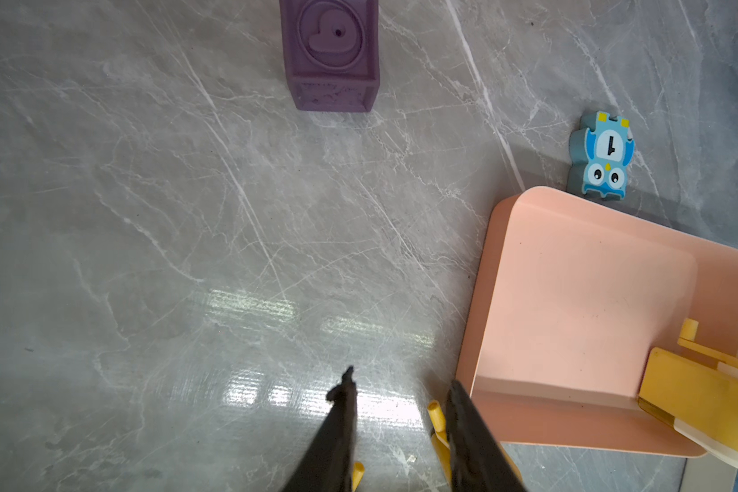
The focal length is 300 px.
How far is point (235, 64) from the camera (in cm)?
21.1
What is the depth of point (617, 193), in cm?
27.1
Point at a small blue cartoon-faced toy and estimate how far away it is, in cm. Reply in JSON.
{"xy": [600, 143], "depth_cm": 26.3}
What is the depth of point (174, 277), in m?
0.209
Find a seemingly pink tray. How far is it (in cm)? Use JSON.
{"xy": [594, 281], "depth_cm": 29.0}
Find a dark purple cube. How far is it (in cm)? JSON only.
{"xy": [329, 11], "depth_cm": 17.4}
